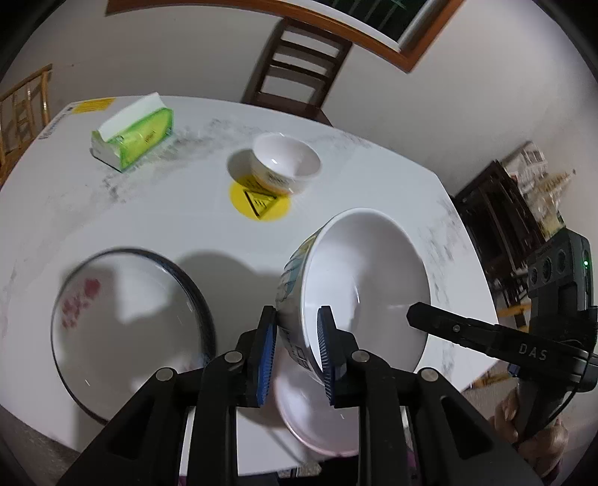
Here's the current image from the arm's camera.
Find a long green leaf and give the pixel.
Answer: No long green leaf in view
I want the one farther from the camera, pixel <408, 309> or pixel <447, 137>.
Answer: Pixel <447, 137>
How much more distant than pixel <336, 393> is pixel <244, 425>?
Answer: About 12.9 centimeters
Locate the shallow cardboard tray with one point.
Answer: Can't see any shallow cardboard tray
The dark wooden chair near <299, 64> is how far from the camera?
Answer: About 78.6 centimeters
